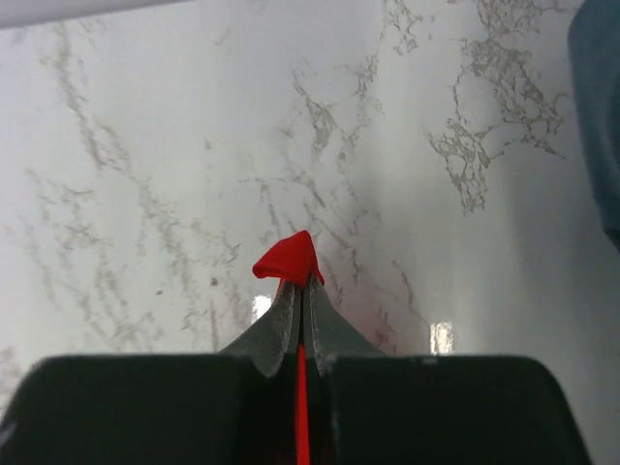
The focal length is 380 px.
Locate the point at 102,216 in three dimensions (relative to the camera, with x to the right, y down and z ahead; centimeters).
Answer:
(-13.4, -1.1, 24.4)

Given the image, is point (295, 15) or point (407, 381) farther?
point (295, 15)

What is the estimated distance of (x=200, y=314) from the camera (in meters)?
0.23

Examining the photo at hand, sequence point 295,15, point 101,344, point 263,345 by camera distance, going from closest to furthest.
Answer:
point 263,345 → point 295,15 → point 101,344

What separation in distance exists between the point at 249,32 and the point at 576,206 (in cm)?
20.7

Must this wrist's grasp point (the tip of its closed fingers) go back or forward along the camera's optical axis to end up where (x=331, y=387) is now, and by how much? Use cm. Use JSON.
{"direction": "back", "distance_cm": 11.3}

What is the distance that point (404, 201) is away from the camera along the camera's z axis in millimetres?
209

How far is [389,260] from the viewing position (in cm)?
21.0

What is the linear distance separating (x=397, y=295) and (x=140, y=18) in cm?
23.4

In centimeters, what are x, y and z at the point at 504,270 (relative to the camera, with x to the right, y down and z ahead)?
(10.4, 2.0, 19.9)

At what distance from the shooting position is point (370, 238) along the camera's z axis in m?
0.21

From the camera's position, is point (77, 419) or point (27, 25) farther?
point (27, 25)

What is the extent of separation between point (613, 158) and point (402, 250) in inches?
4.26

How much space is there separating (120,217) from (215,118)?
88mm

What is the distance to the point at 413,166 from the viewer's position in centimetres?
20.8

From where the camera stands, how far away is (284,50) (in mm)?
222

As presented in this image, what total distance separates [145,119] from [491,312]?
0.768 ft

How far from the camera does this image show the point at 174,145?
23.5cm

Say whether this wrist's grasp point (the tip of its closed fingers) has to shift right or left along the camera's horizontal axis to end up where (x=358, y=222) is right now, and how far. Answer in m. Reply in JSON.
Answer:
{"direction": "right", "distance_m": 0.030}

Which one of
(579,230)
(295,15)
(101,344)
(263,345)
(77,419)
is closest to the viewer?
(77,419)

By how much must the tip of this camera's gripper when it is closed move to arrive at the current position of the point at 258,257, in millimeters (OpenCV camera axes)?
(-28, -7, 75)

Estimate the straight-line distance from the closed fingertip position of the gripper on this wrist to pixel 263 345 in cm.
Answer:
6.6

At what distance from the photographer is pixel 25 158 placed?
255mm

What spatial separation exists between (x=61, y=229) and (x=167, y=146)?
93 millimetres

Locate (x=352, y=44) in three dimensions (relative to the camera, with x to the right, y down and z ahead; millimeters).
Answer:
(25, -108, 215)

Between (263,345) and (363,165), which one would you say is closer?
(263,345)

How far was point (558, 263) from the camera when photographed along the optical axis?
0.638ft
